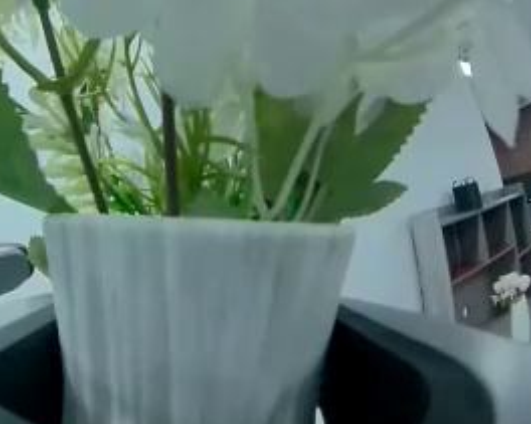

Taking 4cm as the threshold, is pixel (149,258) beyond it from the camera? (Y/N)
Y
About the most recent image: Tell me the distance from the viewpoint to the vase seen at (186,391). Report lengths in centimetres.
8.0cm
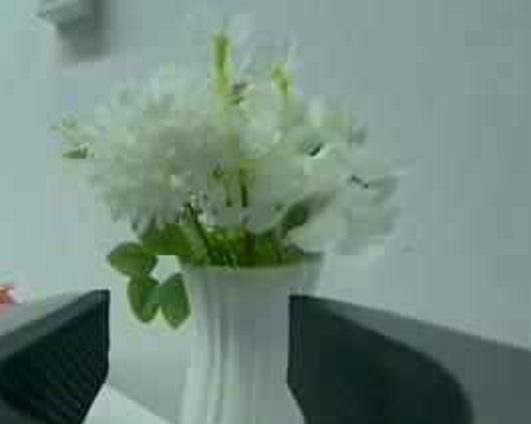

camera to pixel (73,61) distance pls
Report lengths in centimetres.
36.0cm
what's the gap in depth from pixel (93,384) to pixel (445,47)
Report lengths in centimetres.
23.8cm
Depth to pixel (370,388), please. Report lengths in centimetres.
6.7cm
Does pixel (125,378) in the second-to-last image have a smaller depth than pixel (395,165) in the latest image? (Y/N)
Y
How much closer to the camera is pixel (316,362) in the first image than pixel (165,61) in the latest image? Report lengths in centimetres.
25.3cm
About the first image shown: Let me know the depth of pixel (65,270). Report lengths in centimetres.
7.0cm
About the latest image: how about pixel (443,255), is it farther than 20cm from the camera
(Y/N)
Y
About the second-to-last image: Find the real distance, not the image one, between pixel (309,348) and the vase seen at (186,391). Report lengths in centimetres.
3.7cm
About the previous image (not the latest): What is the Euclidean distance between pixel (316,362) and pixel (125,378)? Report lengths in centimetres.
5.6cm
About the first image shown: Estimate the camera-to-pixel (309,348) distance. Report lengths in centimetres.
9.1cm
